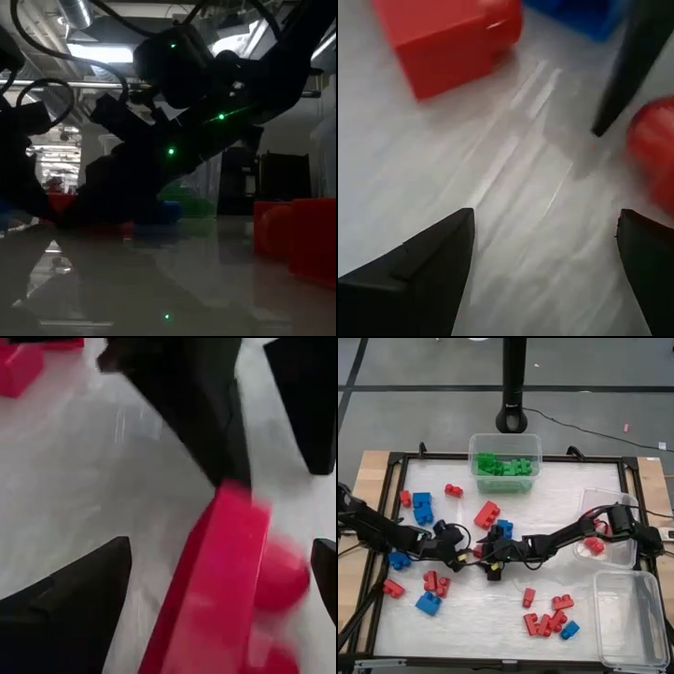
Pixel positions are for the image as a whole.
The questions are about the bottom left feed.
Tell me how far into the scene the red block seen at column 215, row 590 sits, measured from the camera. 3.0 inches
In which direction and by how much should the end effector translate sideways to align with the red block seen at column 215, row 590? left 0.2 inches
